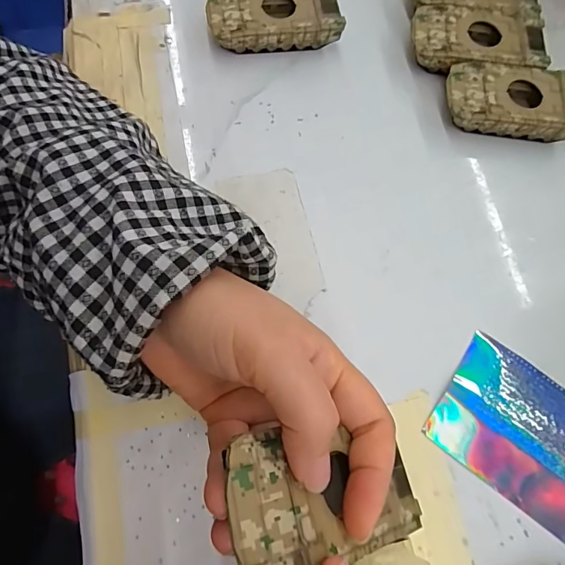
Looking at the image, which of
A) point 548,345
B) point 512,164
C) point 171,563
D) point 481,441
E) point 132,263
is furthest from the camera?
point 512,164

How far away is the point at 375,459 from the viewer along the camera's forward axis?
6.93 inches

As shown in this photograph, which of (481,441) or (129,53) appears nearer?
(481,441)

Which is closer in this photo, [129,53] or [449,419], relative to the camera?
[449,419]

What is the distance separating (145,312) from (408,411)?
177mm

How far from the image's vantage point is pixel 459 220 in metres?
0.299

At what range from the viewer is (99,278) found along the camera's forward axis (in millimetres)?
166

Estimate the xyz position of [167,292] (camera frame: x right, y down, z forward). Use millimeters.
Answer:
(-42, 4, 153)

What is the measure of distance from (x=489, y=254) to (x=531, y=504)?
0.147 meters

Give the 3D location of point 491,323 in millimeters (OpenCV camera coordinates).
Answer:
(131, 25, 286)

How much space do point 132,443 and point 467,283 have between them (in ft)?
0.748

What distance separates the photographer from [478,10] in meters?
0.326

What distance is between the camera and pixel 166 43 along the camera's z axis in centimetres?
30.8

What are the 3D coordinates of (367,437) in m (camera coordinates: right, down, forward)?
(0.034, 0.062, 0.182)

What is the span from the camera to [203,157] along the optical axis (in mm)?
288

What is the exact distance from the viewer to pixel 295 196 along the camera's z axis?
0.951 ft

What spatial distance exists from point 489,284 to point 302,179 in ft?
0.464

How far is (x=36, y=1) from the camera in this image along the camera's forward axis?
0.589 m

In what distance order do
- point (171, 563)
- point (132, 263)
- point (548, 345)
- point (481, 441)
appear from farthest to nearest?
1. point (548, 345)
2. point (481, 441)
3. point (171, 563)
4. point (132, 263)

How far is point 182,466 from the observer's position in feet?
0.773

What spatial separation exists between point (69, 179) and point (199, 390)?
0.112 m

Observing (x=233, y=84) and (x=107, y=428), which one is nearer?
(x=107, y=428)

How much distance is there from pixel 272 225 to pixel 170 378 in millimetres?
126
